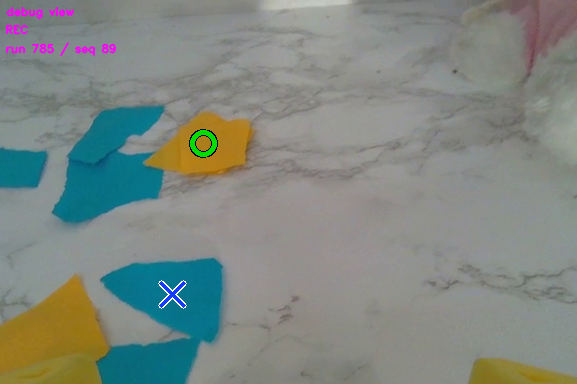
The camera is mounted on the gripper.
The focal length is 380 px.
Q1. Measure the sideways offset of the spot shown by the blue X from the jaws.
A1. left: 0.055m

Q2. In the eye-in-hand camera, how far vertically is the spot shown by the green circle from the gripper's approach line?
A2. up: 0.020m

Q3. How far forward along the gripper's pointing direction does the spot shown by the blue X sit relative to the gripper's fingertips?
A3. 0.083m

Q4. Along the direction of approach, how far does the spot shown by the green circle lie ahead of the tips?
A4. 0.186m

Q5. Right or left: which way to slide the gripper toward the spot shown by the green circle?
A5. left

